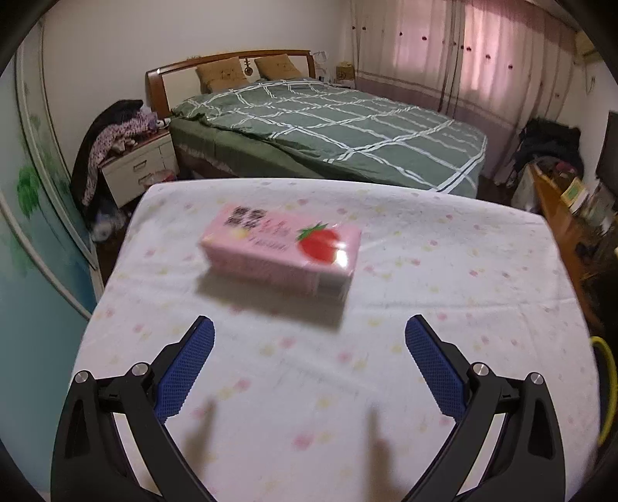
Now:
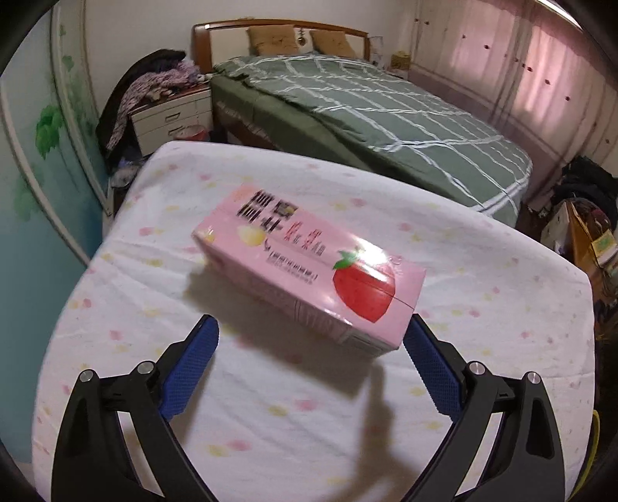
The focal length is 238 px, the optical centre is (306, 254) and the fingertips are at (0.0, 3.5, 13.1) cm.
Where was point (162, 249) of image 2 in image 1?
[167, 262]
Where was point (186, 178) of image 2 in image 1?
[174, 209]
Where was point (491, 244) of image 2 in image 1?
[421, 209]
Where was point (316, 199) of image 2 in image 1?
[274, 206]
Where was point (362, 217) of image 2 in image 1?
[310, 211]
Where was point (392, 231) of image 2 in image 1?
[333, 215]
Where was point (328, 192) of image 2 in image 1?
[281, 198]
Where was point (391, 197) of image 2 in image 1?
[330, 192]
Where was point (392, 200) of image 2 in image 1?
[331, 194]
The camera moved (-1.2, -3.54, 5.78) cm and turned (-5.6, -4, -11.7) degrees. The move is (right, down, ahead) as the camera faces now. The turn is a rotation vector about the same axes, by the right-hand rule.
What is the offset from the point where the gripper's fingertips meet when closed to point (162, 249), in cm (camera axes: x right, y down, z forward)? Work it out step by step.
Match in image 1: (167, 262)
Lens distortion: too large to triangulate
Depth by eye: about 15.3 cm
Right of the camera: about -10.7 cm
Down from the camera: about -0.4 cm
Offset = (right, down, depth) - fingertips = (-10.7, -0.4, 15.3) - (0.0, 3.5, 13.1) = (-10.7, -3.9, 2.2) cm
Would the fingertips close on that exact spot? no
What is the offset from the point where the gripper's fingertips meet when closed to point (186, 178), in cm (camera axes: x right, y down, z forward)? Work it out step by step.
Match in image 1: (174, 209)
Lens distortion: too large to triangulate
Depth by eye: about 18.5 cm
Right of the camera: about -10.7 cm
Down from the camera: about -6.8 cm
Offset = (right, down, depth) - fingertips = (-10.7, -6.8, 18.5) - (0.0, 3.5, 13.1) = (-10.7, -10.3, 5.4) cm
Would the fingertips close on that exact spot? no
